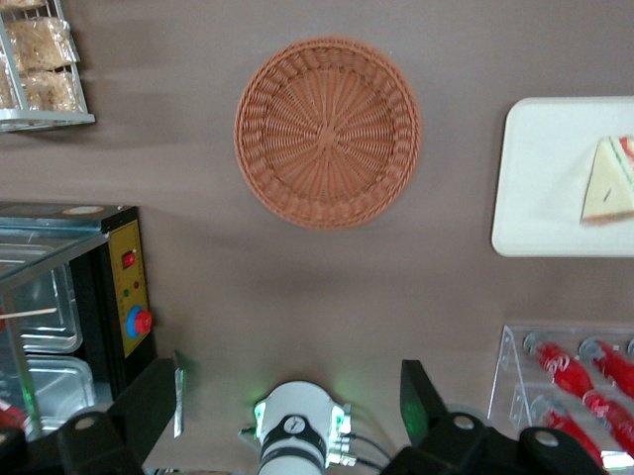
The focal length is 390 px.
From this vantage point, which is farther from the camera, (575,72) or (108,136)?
(108,136)

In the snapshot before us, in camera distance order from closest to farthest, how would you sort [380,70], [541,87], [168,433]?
1. [380,70]
2. [541,87]
3. [168,433]

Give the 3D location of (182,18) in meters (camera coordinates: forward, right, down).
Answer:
(0.610, -0.219, -0.359)

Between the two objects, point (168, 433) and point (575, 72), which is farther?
point (168, 433)

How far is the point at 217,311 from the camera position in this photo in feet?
2.493

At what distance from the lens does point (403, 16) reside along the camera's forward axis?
594 millimetres

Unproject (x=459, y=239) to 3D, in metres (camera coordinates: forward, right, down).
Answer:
(0.692, 0.252, -0.005)

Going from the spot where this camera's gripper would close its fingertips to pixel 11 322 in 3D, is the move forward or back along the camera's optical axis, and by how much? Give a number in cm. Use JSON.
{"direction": "forward", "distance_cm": 26.5}

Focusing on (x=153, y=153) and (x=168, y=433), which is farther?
(x=168, y=433)

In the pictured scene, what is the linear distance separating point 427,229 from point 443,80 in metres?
0.248

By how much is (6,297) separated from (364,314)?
54.5cm

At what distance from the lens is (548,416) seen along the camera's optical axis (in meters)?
0.640

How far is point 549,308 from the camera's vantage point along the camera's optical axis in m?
0.722

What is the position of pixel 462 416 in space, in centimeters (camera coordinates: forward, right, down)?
(10.6, 4.0, 4.8)

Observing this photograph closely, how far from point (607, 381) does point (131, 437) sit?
82.5 centimetres

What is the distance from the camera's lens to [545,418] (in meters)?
0.643

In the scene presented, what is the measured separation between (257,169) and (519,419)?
721mm

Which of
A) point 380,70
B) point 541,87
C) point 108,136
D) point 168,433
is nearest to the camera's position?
point 380,70

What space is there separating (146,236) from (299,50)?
43.2 cm

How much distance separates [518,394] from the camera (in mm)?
763

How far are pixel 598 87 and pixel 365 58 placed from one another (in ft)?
1.247

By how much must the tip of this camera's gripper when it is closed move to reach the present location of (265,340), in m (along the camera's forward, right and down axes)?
(0.610, -0.096, 0.146)

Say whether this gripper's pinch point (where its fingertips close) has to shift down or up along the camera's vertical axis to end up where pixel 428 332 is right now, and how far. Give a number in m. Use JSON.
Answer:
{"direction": "down", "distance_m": 0.125}

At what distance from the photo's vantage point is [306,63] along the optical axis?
59.5 centimetres

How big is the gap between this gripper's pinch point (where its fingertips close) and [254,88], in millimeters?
519

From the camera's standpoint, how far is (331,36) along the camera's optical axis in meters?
0.554

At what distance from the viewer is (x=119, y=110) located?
2.154 feet
